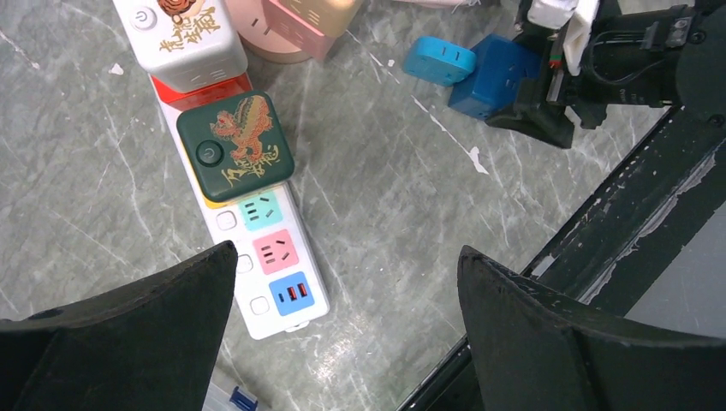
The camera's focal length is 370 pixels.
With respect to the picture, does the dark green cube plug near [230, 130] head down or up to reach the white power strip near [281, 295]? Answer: down
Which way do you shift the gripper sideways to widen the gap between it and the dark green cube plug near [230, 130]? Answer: right
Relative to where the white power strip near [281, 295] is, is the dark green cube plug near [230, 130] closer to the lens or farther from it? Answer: closer
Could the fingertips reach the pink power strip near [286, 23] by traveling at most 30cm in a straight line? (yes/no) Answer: yes
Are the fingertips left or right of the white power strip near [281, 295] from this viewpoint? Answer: right
